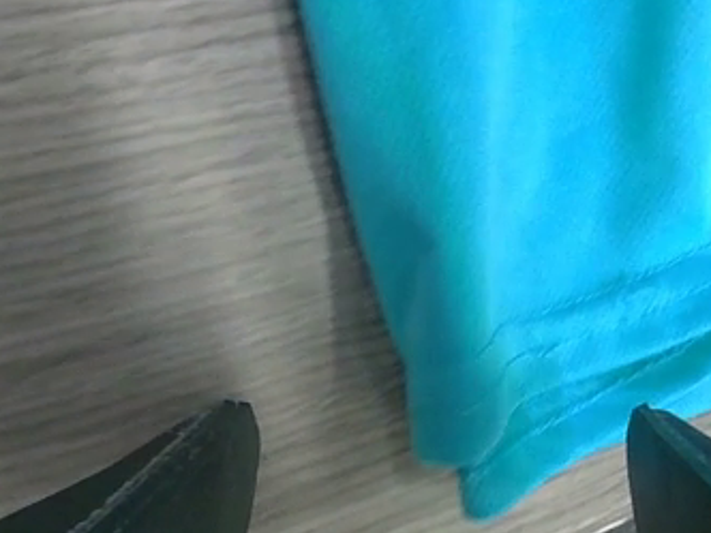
what is distance of the surface at (692, 352) to the camera
Answer in a sentence. Answer: It's about 181 mm away.
What's the straight distance from the surface at (176, 493) over to the surface at (692, 352)? Tell me briefly. Answer: Approximately 122 mm.
Need depth of the surface at (281, 450) from the camera. Answer in a sentence. Answer: I'd say 159 mm.
Depth of the surface at (264, 454) minus depth of the surface at (148, 457)? Tell me briefly. Answer: Estimated 41 mm.
Measure the straight-line distance from the surface at (148, 457) to the surface at (281, 450). Answer in a sentence. Answer: It's about 46 mm.
